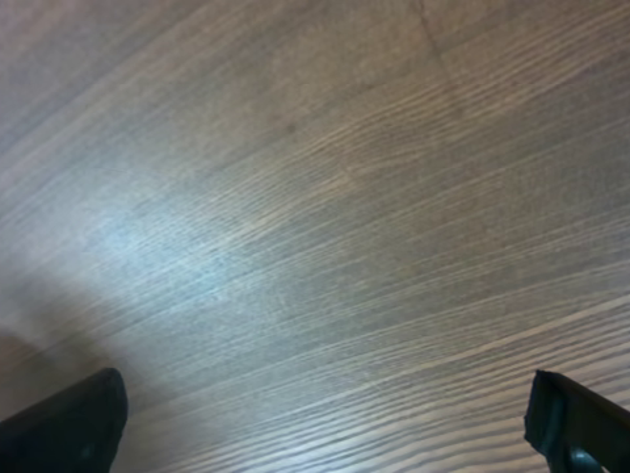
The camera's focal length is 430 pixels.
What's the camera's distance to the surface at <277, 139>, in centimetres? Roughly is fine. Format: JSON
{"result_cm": 27}
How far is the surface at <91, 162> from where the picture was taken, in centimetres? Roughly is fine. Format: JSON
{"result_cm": 32}
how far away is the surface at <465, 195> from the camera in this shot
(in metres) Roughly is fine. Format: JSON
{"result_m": 0.24}
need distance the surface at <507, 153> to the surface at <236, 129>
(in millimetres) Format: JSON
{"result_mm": 168}
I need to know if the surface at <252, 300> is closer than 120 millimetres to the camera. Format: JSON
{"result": false}
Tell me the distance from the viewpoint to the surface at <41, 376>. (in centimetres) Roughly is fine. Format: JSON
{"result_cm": 37}
